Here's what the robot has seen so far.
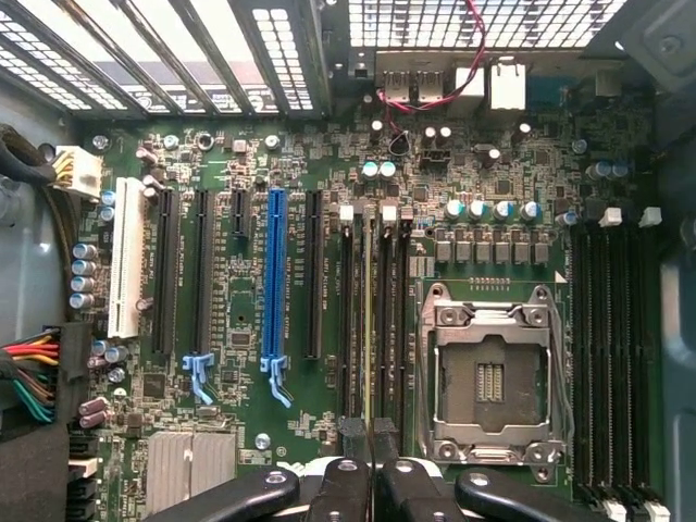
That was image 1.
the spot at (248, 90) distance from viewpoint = 0.214 metres
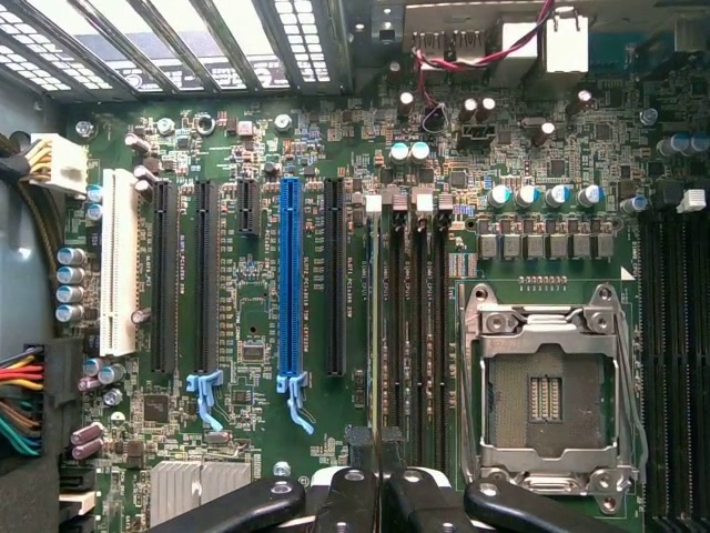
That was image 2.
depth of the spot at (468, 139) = 0.200 metres
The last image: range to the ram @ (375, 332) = 0.200 metres
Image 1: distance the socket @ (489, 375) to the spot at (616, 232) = 0.101 metres
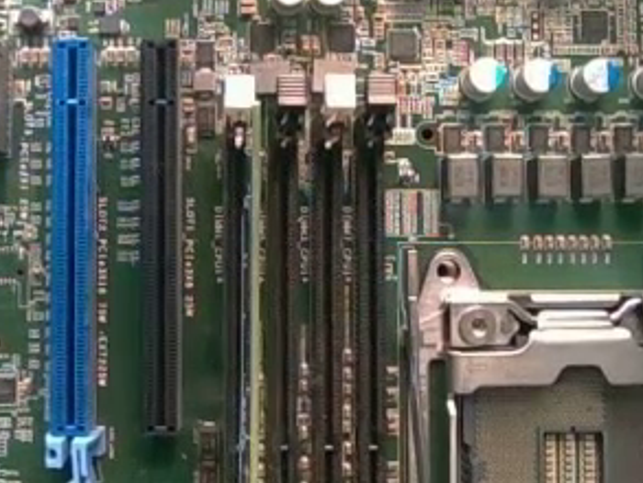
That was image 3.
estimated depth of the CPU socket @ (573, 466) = 0.212 metres
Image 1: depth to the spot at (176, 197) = 0.238 metres
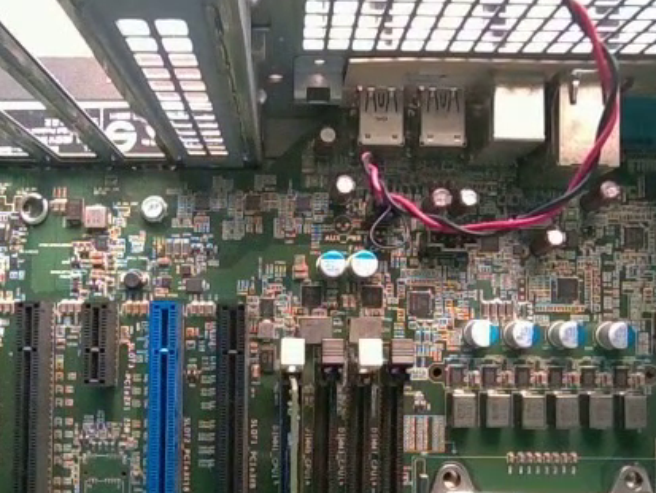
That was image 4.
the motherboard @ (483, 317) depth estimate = 0.200 metres
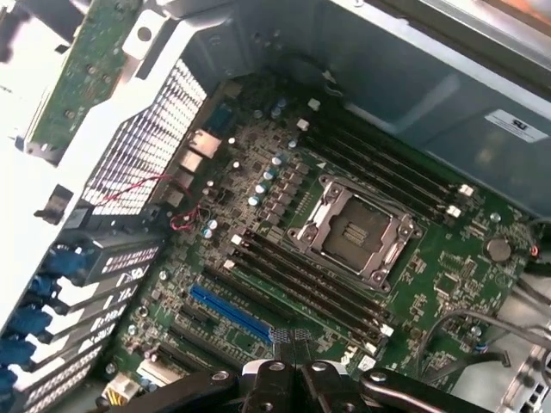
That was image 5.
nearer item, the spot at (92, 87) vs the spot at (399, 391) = the spot at (399, 391)
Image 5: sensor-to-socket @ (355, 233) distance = 0.303 metres
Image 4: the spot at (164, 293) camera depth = 0.194 metres
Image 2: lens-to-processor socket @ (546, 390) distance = 0.198 metres
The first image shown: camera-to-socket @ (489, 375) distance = 0.226 metres
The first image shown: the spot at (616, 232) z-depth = 0.224 metres
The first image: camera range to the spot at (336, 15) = 0.181 metres
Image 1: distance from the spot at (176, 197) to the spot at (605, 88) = 0.232 metres
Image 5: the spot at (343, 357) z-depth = 0.303 metres
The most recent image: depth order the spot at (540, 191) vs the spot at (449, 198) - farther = the spot at (449, 198)
